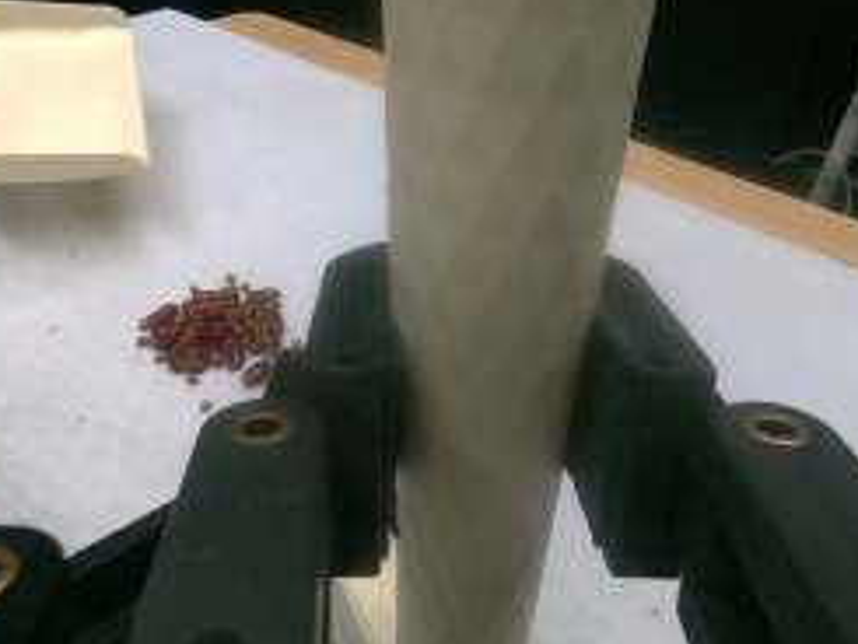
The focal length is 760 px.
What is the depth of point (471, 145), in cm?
6.9
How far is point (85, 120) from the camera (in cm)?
41.6
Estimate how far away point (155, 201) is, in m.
0.43
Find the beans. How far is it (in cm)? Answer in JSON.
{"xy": [211, 327], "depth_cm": 34.0}
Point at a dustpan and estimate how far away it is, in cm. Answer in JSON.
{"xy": [29, 85], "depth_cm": 43.4}
